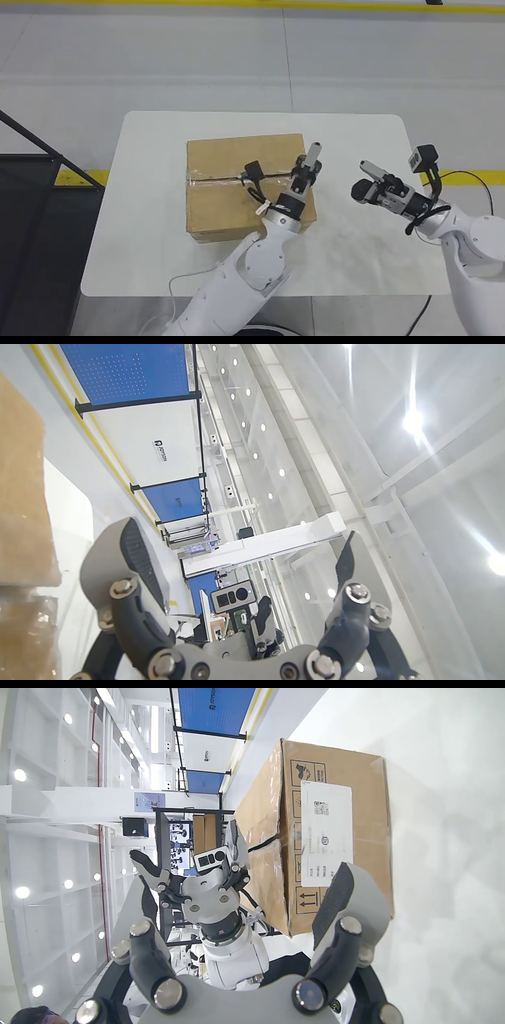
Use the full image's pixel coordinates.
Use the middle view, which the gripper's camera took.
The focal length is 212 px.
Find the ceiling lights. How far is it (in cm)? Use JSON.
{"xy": [412, 420], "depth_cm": 580.4}
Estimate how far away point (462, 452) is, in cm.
475.6
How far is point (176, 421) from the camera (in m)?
2.315
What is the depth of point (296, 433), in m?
7.956
